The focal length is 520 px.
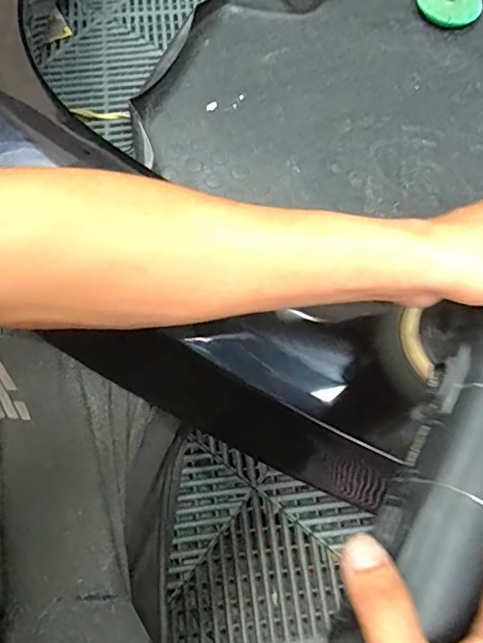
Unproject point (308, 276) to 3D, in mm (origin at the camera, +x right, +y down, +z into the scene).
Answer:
(36, -24, 274)

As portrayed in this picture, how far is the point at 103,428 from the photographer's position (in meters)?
0.432

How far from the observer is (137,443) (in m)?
0.443

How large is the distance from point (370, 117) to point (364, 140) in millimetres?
39

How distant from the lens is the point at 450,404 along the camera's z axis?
287 mm

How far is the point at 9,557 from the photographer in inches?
14.69

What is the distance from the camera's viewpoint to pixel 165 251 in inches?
9.81

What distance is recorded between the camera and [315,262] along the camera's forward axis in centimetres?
27.2

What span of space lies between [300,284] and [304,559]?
35.0cm

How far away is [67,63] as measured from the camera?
2.451 feet

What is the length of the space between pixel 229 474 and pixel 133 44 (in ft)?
2.091

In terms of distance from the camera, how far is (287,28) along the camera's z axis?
76.2 cm

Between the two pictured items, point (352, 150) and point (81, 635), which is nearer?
point (81, 635)

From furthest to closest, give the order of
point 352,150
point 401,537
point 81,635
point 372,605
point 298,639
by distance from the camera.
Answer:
point 352,150
point 298,639
point 81,635
point 401,537
point 372,605

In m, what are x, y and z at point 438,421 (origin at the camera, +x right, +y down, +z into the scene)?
(0.110, 0.056, 0.288)

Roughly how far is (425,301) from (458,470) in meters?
0.097

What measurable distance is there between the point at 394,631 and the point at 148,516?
0.304m

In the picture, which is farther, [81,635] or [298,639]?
[298,639]

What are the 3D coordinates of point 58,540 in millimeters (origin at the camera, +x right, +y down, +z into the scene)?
(-131, 157, 375)

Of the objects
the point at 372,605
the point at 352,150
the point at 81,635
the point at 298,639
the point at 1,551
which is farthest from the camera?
the point at 352,150

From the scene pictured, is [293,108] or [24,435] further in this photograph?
[293,108]

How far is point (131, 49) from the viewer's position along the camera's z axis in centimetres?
76.6

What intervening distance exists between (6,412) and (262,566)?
0.940 ft
